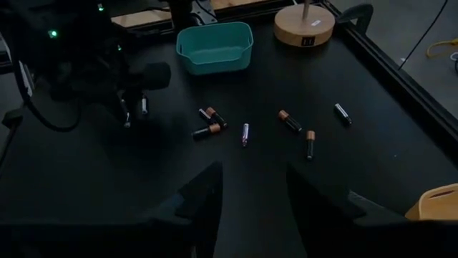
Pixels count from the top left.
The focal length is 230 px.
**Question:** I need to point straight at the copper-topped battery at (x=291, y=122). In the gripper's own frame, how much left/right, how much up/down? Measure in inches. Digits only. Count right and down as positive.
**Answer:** [3.6, 2.9]

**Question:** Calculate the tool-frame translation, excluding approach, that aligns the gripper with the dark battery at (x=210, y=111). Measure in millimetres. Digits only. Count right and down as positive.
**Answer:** [-49, 61]

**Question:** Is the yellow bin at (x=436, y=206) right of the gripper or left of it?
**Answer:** right

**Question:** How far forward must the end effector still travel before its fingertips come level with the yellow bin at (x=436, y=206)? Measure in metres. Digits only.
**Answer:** 0.146

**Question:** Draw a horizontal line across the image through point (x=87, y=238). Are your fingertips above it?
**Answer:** yes

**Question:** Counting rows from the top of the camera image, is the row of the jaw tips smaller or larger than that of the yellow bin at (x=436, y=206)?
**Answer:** smaller

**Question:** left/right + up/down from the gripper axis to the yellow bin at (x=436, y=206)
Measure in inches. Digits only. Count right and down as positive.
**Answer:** [9.9, 5.5]

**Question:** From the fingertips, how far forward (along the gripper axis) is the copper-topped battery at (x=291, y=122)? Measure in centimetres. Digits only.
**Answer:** 28.2

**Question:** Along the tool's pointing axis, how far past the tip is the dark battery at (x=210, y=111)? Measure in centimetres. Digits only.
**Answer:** 31.2

